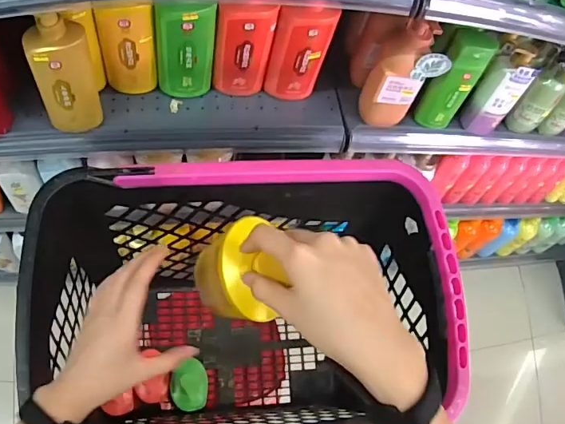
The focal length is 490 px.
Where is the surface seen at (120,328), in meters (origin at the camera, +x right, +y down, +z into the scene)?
(-0.140, 0.103, 0.403)

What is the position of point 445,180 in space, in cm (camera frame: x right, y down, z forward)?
(38.5, -7.3, 110.1)

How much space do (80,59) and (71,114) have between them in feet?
0.346

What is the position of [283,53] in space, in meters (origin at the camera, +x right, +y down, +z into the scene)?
(0.007, -0.243, 0.729)

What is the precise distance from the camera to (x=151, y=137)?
80.0 cm

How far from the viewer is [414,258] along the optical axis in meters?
0.734

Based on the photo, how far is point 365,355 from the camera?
31.1 cm

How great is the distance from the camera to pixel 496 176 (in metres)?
1.112

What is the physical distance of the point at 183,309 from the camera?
3.209ft

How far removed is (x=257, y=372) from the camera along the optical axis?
96.4 cm

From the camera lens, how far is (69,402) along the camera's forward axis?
37.2 centimetres

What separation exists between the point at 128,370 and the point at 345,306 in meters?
0.212

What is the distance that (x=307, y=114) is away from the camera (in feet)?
2.738

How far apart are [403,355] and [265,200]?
0.410 metres

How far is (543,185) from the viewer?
118.6 cm
